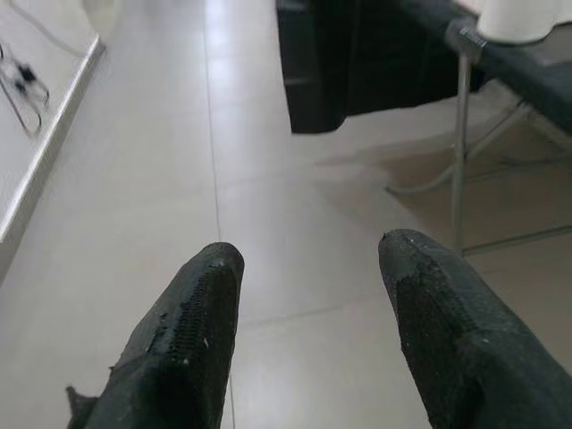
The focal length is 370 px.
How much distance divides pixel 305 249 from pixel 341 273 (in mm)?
114

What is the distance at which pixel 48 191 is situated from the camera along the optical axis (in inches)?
47.17

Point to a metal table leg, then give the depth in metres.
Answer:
(460, 144), 0.722 metres

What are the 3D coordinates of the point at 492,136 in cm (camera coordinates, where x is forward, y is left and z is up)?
(71.3, -40.4, 15.7)

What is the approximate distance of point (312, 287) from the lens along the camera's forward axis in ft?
2.857

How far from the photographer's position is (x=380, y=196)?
40.96 inches

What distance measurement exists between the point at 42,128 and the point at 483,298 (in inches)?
62.97

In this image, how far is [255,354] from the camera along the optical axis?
78.1 cm

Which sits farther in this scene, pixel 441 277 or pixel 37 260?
pixel 37 260

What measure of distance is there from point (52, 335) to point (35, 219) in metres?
0.449

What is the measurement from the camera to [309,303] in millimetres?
848

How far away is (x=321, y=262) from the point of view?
0.910 m

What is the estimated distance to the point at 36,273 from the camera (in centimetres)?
95.9

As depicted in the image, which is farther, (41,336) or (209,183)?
(209,183)

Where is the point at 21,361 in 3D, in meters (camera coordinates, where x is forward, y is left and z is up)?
(0.802, 0.598, -0.327)

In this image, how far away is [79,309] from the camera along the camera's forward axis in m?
0.874

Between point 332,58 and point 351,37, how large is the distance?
6.3cm

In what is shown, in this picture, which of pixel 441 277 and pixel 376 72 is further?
pixel 376 72
